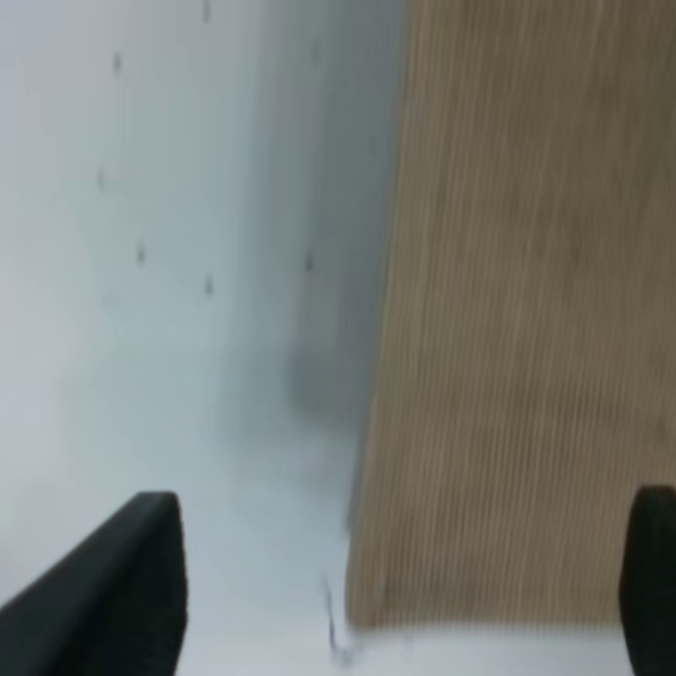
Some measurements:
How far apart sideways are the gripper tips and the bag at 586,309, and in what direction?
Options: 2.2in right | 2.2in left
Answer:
2.2in right
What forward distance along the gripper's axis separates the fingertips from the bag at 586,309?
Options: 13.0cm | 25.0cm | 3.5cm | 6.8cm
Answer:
13.0cm
